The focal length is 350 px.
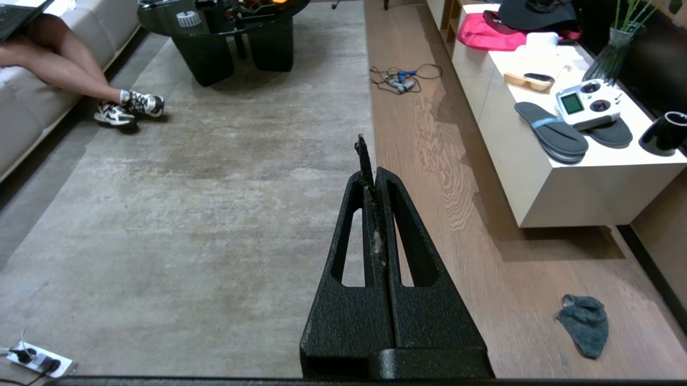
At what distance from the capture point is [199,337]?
1.100 meters

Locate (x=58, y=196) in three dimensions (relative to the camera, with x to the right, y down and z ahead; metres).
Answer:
(-1.253, 0.000, 1.510)

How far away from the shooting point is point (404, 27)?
2465 mm

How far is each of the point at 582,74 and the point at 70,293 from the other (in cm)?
197.7

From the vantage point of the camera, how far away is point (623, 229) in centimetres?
128.3

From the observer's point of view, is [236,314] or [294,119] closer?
[236,314]

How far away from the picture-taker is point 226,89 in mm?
2007

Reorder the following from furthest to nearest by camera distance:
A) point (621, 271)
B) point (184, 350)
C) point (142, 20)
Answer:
1. point (142, 20)
2. point (621, 271)
3. point (184, 350)

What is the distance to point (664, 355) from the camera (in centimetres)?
100.9

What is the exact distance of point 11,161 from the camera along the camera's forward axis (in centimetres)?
149.6

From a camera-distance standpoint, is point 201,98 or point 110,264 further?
point 201,98

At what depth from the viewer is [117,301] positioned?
1187mm

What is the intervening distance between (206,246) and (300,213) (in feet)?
1.236

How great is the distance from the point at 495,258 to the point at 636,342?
449 mm

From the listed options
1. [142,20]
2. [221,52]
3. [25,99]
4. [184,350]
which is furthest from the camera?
[221,52]

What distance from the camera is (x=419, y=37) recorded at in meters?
2.351

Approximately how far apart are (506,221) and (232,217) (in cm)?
108.1

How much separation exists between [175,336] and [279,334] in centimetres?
33.5

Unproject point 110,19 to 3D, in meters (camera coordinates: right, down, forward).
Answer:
(-1.380, -1.041, 2.031)

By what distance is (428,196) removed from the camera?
1446 millimetres

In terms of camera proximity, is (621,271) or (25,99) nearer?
(621,271)

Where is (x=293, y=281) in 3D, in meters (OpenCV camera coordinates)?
(-0.180, 0.296, 1.213)

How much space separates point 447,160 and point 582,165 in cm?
63.8
